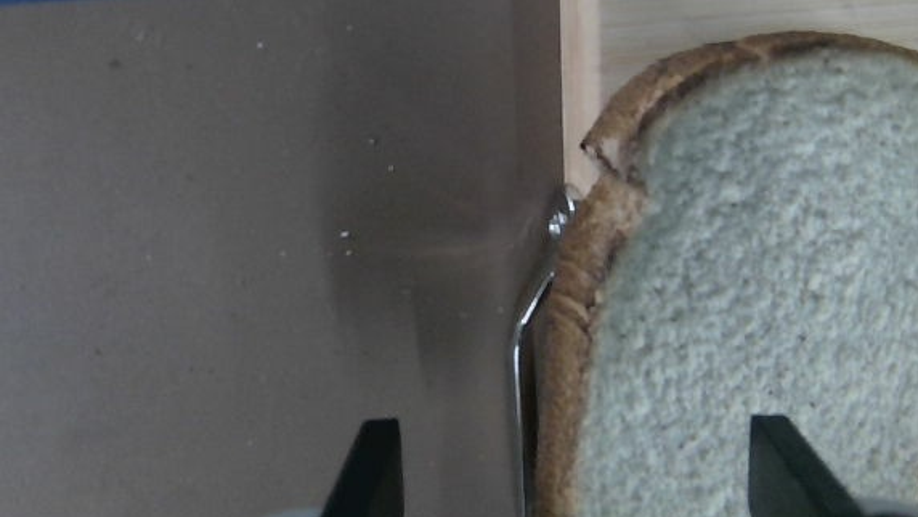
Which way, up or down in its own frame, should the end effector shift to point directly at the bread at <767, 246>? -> up
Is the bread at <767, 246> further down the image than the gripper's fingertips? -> no
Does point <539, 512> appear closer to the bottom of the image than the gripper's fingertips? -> yes
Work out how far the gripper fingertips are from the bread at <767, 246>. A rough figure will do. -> 61 mm
